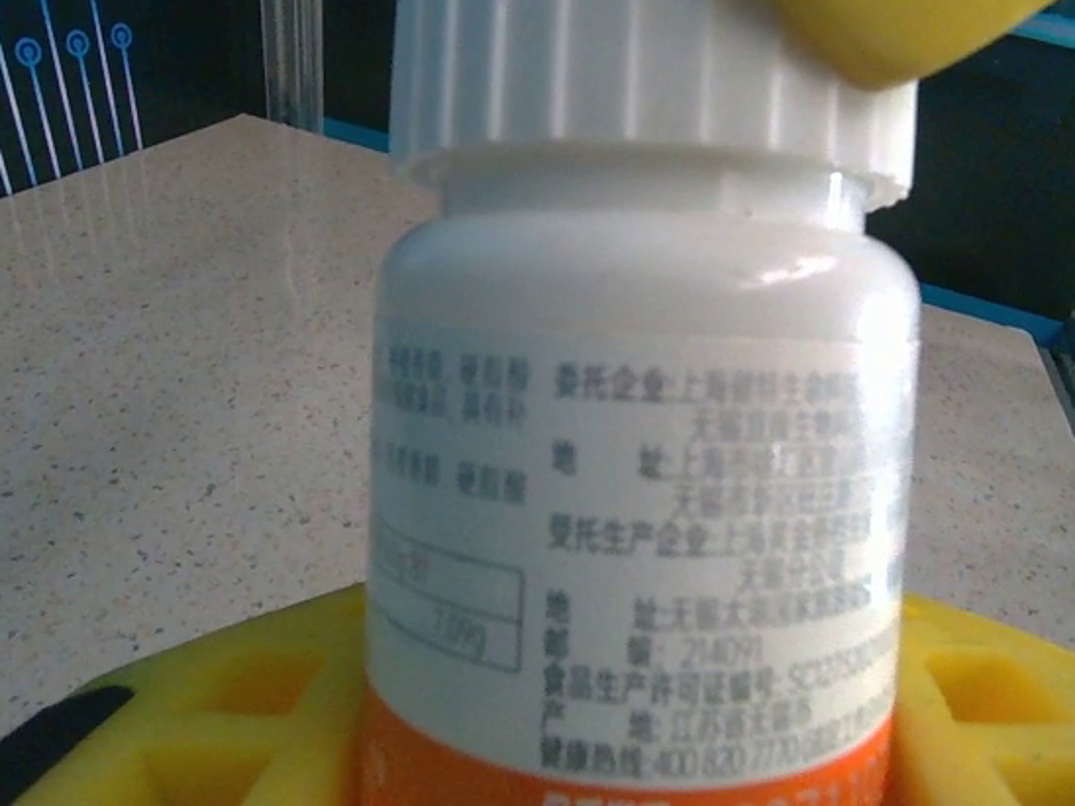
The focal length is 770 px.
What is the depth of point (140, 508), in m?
0.309
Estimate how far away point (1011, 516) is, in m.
0.401
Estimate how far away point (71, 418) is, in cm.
34.4
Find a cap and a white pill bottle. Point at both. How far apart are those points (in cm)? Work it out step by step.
Cap: pixel (589, 16), depth ≈ 4.9 cm
White pill bottle: pixel (644, 375), depth ≈ 4.9 cm
Offset in the image plane ≈ 2.3 cm
Depth offset = 4.9 − 4.9 = 0.0 cm
Total distance = √(offset in the image plane² + depth offset²) = √(2.3² + 0.0²) = 2.3 cm
